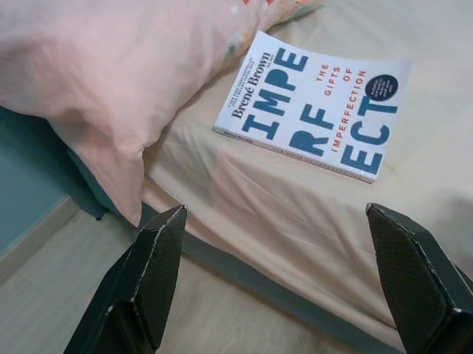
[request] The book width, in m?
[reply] Around 0.193 m
